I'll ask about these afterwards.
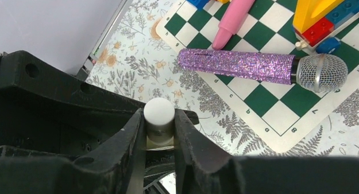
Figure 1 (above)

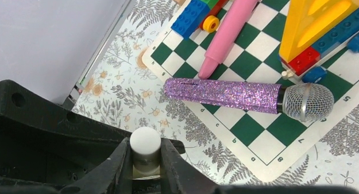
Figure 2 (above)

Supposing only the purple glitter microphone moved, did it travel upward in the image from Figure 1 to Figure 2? no
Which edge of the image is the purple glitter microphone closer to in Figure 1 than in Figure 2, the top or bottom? top
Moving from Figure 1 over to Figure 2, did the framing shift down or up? up
